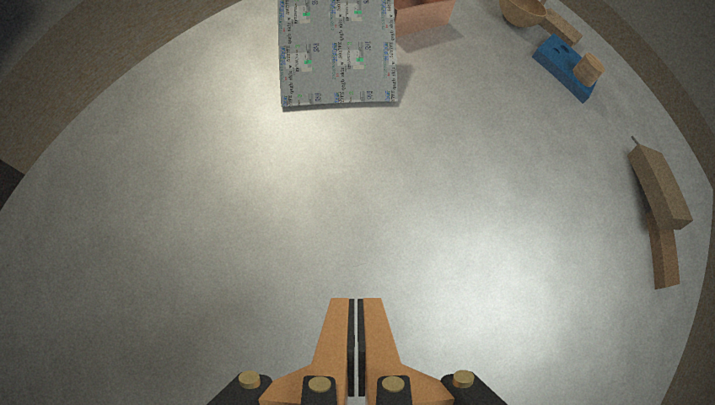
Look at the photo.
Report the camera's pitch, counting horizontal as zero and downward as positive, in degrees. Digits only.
71
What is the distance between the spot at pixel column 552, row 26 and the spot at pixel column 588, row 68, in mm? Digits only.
132
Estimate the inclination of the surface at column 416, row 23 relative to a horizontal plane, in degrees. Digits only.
90
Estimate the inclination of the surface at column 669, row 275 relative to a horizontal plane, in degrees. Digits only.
1
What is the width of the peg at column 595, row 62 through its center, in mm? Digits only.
37
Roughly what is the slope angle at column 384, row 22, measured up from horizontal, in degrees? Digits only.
37
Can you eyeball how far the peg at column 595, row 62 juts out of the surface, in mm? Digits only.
35
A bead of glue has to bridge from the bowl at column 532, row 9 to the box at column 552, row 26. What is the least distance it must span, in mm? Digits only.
14
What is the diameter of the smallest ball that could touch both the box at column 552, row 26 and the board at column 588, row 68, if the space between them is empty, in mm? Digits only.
20
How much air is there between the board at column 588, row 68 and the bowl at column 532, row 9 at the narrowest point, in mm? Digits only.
26
